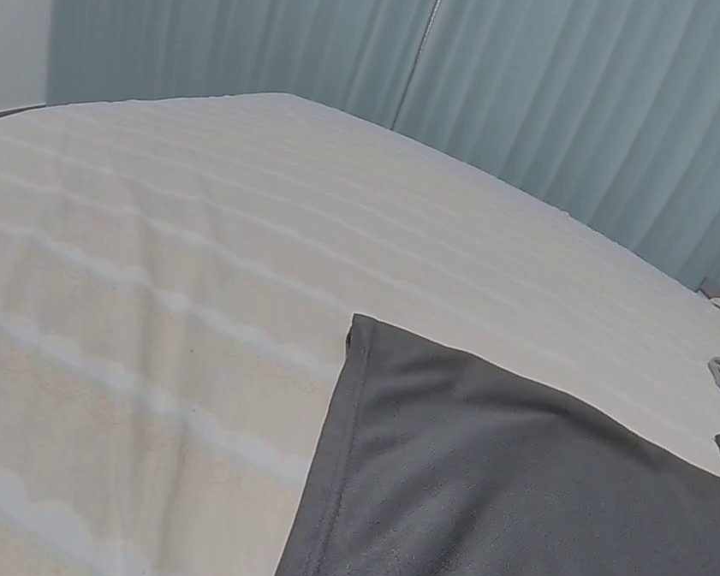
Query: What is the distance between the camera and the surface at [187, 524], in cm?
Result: around 14.0 cm
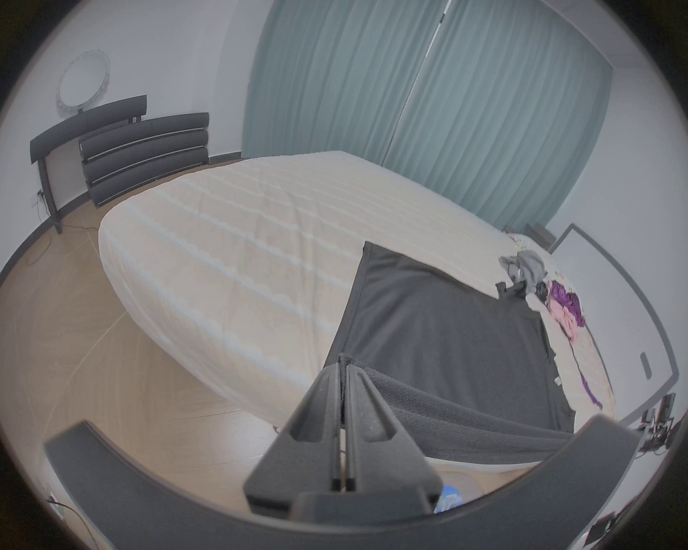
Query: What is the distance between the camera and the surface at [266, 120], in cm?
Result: around 151.5 cm
